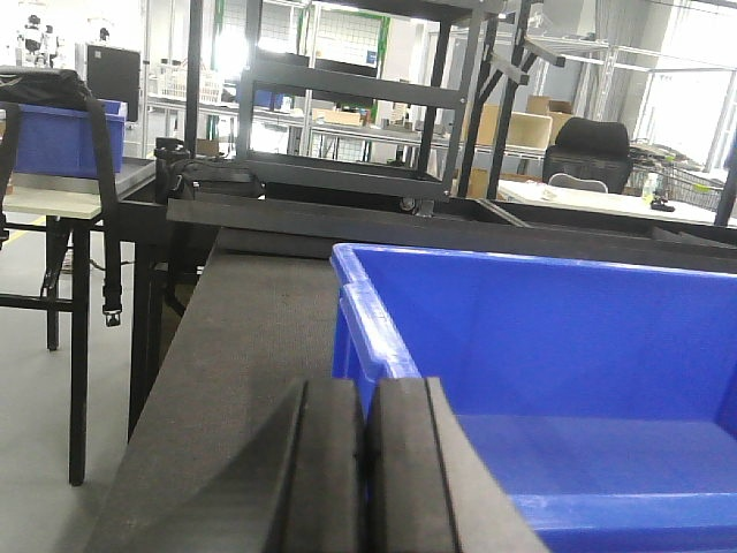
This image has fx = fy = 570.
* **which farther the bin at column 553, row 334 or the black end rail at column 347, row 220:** The black end rail.
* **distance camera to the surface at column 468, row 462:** 86 millimeters.
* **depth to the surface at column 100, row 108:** 1310 millimeters.
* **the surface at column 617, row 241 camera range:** 1160 millimeters.
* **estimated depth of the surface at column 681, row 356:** 592 millimeters.
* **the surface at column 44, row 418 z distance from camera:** 1826 millimeters.
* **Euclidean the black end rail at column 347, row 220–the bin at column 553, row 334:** 528 millimeters.
